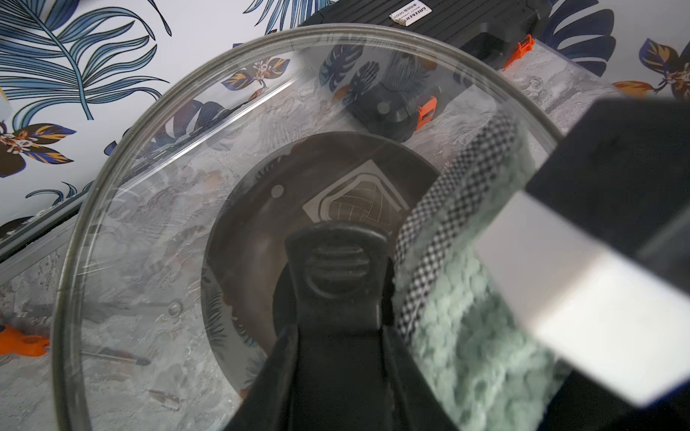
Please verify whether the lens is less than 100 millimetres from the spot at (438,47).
No.

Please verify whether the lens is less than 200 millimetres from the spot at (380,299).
Yes.

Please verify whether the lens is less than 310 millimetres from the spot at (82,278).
Yes.

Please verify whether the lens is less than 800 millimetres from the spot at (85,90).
Yes.

